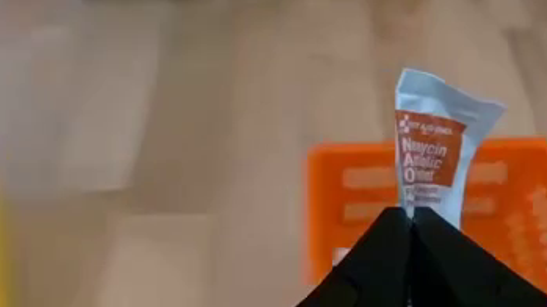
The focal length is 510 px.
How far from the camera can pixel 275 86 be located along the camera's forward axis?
0.32 meters

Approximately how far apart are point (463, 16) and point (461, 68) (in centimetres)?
5.1

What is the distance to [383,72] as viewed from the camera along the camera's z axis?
1.046 feet

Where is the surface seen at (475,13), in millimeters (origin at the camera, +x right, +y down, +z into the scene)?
(145, -101, 345)

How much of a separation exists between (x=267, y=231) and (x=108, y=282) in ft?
0.26

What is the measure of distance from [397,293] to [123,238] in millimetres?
224

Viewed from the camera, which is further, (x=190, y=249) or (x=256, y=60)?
(x=256, y=60)

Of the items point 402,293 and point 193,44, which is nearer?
point 402,293

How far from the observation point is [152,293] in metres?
0.25

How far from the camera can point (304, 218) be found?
0.27 meters

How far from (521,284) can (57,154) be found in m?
0.28

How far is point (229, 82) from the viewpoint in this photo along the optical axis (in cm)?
32.5

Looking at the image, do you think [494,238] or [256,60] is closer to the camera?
[494,238]

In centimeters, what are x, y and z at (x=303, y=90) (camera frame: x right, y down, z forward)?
(1.9, -3.9, 31.7)

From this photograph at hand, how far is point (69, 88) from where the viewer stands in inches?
13.09

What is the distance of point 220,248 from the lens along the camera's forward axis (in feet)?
0.86

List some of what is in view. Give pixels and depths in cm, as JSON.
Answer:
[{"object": "orange bin", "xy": [530, 227], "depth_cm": 22.0}]

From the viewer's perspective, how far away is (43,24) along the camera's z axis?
0.37 meters
